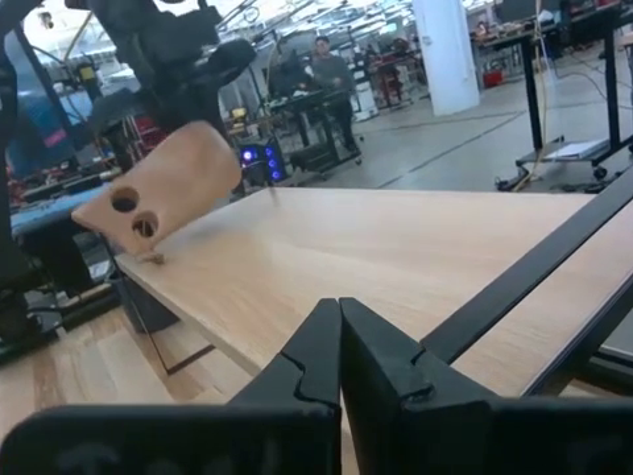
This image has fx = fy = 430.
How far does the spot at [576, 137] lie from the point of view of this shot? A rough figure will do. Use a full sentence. The spot at [576, 137] lies at roughly 322 centimetres from the camera.
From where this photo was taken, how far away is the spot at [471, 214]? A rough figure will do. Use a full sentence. The range from the camera to the spot at [471, 214] is 27 centimetres.
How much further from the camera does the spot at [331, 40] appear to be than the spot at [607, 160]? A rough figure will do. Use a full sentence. The depth gap between the spot at [607, 160] and the farther spot at [331, 40] is 160 centimetres.
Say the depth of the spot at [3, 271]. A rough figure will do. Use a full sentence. The spot at [3, 271] appears at a camera distance of 61 centimetres.
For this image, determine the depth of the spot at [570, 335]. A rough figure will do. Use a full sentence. The range from the camera to the spot at [570, 335] is 14 centimetres.
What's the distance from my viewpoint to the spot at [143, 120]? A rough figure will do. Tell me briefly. The spot at [143, 120] sits 43 centimetres from the camera.
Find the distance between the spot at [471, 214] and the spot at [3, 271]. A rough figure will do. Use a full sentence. The real-world distance between the spot at [471, 214] and the spot at [3, 271] is approximately 66 centimetres.
